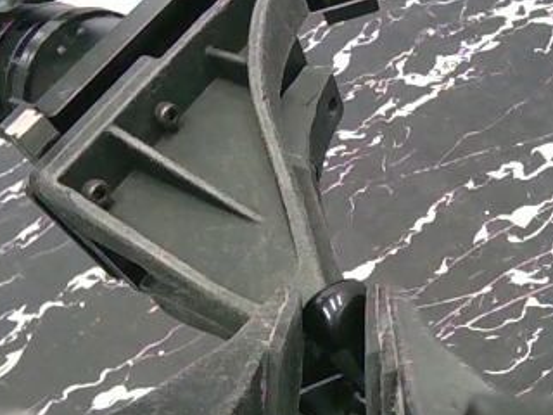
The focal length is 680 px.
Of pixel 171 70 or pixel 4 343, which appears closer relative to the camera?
pixel 171 70

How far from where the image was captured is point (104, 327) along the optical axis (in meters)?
0.46

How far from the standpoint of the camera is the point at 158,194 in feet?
0.62

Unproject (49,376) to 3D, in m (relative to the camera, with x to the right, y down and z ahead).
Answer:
(-0.139, 0.104, 0.440)

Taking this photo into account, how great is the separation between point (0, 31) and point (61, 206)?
9.0cm

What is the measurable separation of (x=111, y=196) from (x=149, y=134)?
0.068 feet

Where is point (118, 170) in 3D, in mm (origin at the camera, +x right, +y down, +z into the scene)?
(-42, -10, 191)

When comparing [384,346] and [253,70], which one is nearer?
[384,346]

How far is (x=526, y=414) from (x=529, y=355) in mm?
336

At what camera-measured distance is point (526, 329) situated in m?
0.35

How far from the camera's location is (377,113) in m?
0.52

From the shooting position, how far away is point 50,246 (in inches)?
20.97

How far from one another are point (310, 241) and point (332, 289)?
0.079ft

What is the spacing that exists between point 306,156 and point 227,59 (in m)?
0.04

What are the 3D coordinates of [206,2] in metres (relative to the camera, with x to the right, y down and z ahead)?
(-0.022, -0.067, 0.228)

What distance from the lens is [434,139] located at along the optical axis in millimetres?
482

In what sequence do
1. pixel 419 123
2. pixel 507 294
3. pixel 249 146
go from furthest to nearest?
pixel 419 123, pixel 507 294, pixel 249 146

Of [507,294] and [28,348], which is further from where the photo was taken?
[28,348]

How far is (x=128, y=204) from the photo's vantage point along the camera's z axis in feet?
0.62

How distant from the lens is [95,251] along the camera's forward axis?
0.632 ft

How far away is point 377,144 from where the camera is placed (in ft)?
1.63

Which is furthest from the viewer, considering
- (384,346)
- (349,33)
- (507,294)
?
(349,33)

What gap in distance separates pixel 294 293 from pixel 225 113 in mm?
80
